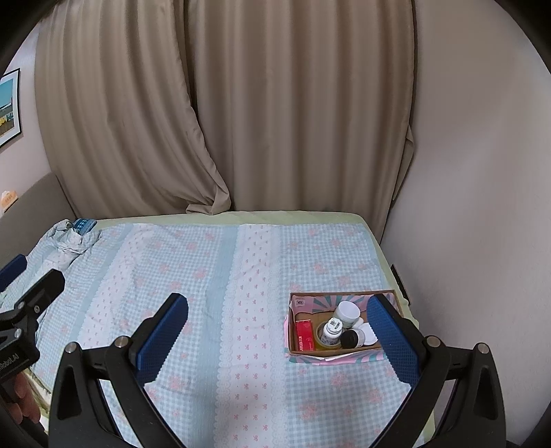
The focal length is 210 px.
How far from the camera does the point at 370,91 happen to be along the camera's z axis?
685 mm

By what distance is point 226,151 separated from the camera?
910mm

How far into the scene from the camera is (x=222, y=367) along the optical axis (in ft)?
1.605

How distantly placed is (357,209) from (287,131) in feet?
1.821

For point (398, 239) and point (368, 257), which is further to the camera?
point (398, 239)

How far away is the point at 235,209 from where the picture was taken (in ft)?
3.583

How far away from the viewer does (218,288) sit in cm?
69.4

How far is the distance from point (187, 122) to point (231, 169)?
1.052ft

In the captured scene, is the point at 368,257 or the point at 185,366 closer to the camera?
the point at 185,366

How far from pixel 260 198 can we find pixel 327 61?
738 millimetres

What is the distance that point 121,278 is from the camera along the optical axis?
0.696m

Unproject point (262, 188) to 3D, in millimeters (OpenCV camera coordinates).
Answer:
(-67, -226, 1048)

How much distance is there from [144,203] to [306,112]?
0.904 meters

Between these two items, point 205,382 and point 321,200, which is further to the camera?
point 321,200

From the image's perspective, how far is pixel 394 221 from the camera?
3.206ft

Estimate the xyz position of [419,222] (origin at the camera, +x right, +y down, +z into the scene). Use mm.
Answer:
(621, -46, 762)

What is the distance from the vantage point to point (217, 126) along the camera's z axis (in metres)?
0.818

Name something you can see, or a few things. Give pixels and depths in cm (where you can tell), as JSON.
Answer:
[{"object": "white lid", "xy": [368, 334]}, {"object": "black-capped pot", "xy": [350, 339], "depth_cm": 46.8}, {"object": "white jar", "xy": [348, 312], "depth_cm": 53.5}, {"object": "box", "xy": [330, 358], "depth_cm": 42.9}, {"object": "rumpled quilt", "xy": [71, 238]}, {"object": "red carton", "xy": [303, 334], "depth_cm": 52.4}]
